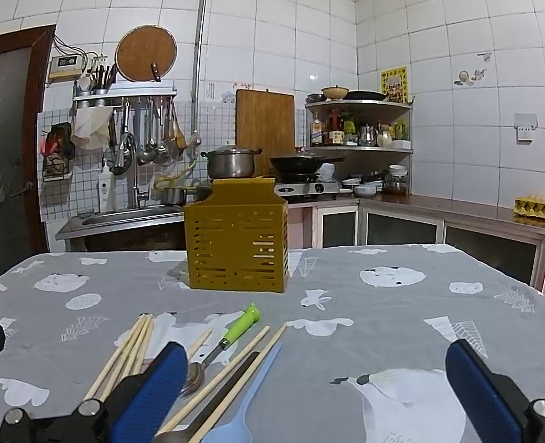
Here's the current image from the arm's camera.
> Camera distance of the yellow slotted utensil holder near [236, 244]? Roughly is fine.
The distance from the camera to the yellow slotted utensil holder near [236, 244] is 18 inches.
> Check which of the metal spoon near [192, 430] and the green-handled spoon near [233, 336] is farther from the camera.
Between the metal spoon near [192, 430] and the green-handled spoon near [233, 336], the greater distance from the camera belongs to the green-handled spoon.
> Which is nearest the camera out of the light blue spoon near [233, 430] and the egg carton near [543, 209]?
Looking at the light blue spoon near [233, 430] and the egg carton near [543, 209], the camera sits closer to the light blue spoon.
